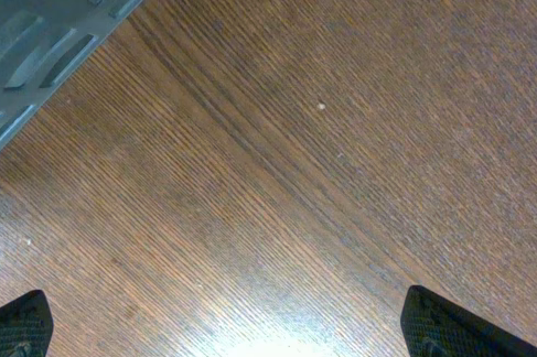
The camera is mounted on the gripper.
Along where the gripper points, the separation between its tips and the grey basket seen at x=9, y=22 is 23 mm.
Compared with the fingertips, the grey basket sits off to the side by 52 mm left.
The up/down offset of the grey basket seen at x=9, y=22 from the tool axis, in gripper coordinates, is 69 mm up.
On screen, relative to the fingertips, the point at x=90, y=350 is lower.
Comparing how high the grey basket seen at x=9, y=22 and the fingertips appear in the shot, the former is higher.
